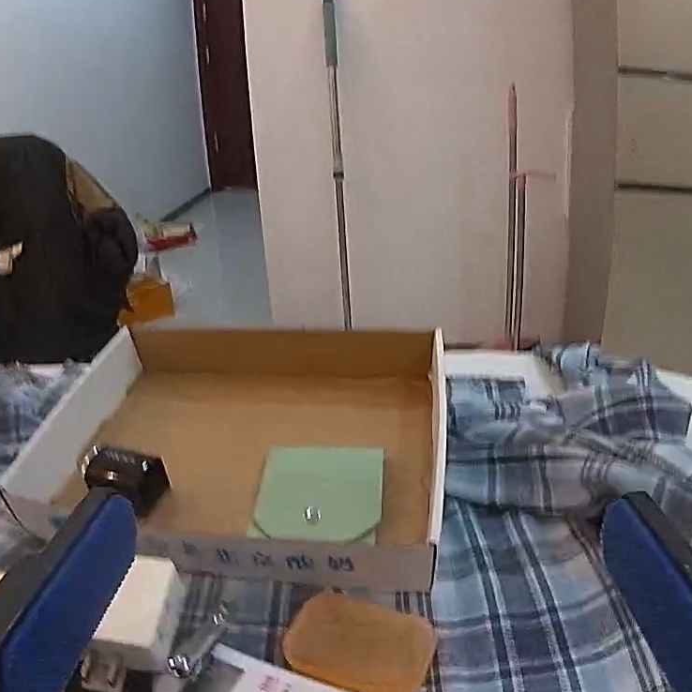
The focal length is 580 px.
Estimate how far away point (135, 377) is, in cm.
42.7
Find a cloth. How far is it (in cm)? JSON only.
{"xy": [602, 642], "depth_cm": 21.8}
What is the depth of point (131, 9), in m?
2.990
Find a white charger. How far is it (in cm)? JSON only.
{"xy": [142, 609], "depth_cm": 20.7}
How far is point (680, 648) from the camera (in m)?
0.068
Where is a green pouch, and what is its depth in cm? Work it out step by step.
Position in the image: (321, 492)
Edge pixels: (258, 490), (382, 497)
Span in the image = √((382 - 258)² + (497 - 490)²) = 124 px
Physical span ≈ 7.1 cm
Distance from the camera = focal length · physical span / span in the image = 580 · 7.1 / 124 = 33.2 cm
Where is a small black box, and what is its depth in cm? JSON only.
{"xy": [124, 469], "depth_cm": 30.3}
